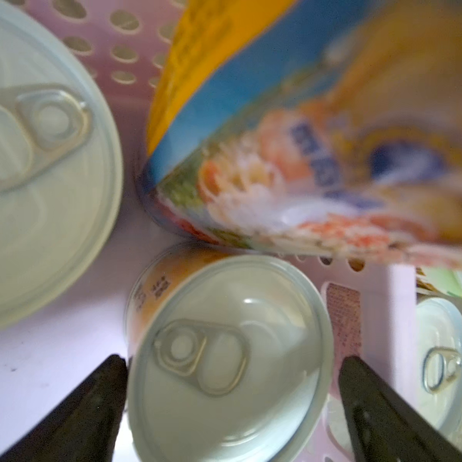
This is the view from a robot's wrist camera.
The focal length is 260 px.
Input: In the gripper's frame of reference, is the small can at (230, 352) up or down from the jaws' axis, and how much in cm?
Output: 1.3 up
